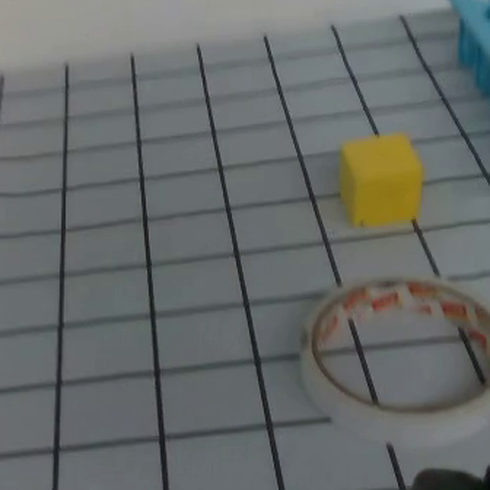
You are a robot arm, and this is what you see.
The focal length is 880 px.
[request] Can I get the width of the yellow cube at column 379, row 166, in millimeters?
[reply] 45 millimeters wide.
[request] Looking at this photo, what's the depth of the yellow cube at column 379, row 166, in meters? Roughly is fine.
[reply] Somewhere near 0.49 meters.
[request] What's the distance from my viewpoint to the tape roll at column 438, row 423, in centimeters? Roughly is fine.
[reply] It's roughly 38 centimeters from the lens.
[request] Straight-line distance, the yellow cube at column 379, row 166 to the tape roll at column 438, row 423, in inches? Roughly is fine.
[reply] About 7 inches apart.
